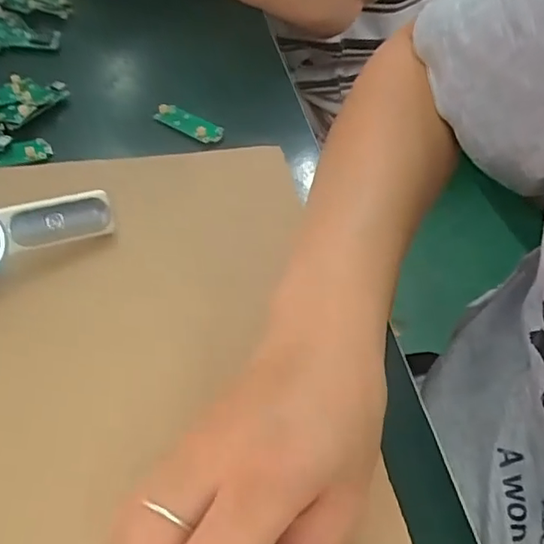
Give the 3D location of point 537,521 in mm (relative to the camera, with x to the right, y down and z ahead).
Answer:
(121, 114, 253)

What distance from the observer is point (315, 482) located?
0.168 m

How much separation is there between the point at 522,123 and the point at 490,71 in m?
0.031

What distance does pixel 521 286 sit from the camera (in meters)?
0.351

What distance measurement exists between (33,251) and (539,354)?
261 mm

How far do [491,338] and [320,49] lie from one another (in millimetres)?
409

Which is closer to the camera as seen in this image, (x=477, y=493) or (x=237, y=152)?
(x=477, y=493)

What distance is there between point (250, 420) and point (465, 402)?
0.193m

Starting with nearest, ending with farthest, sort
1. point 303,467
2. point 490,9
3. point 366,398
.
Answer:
point 303,467
point 366,398
point 490,9

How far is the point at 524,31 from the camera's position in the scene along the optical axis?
252 millimetres

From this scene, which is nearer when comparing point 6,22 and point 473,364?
point 473,364

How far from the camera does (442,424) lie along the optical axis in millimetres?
319

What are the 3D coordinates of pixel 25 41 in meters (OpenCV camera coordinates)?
(-0.192, -0.179, 0.430)

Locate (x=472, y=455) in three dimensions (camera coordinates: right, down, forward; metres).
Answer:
(0.110, 0.100, 0.302)

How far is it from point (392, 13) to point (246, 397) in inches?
20.92

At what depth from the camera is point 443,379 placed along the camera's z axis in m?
0.338

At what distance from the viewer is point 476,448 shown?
0.999ft

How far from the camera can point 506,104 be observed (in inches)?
10.86

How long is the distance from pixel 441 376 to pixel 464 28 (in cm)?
19.6

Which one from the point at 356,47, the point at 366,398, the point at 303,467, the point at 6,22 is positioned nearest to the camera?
the point at 303,467

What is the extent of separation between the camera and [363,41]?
0.611 meters

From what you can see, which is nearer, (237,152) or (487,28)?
(487,28)

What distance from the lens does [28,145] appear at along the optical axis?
352 millimetres
